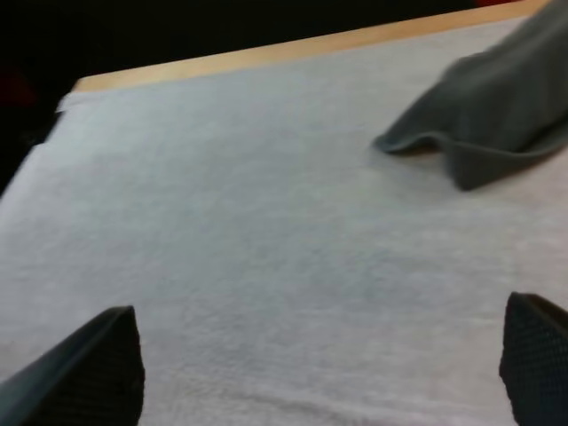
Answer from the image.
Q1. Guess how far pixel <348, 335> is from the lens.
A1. 45.0 cm from the camera.

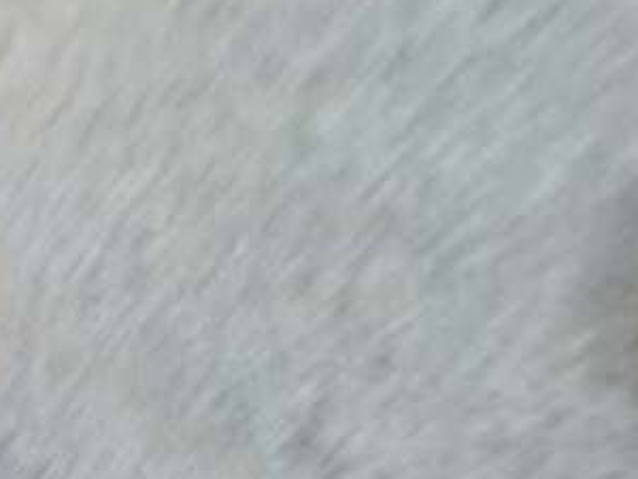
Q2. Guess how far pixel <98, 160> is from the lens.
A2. 24.3 cm from the camera.

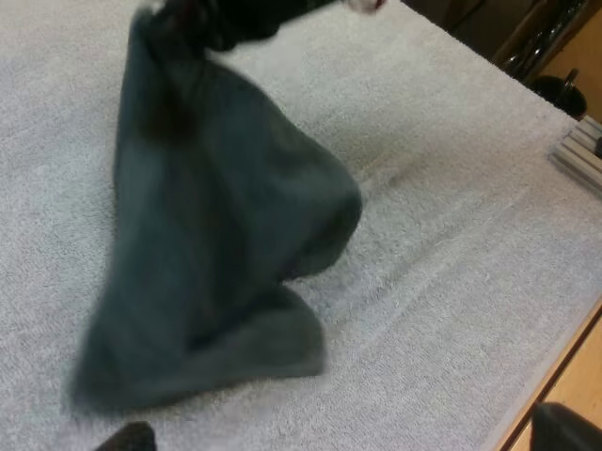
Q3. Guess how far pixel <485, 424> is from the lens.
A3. 42.0 cm from the camera.

